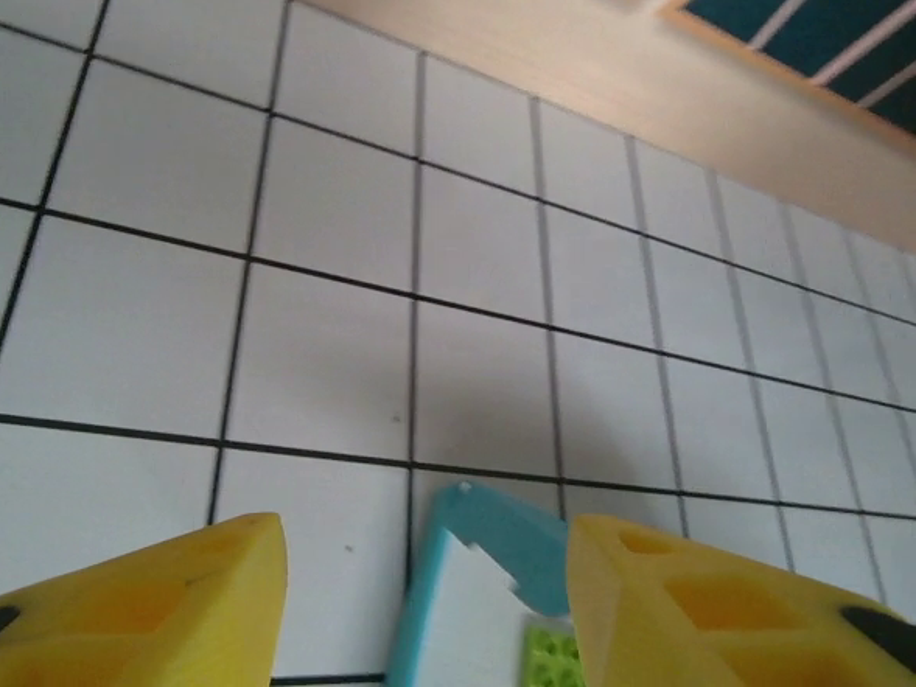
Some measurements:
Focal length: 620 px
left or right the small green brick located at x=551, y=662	Right.
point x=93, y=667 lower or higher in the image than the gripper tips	Lower.
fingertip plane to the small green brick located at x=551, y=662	13.4 cm.
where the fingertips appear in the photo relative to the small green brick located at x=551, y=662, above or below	Above.
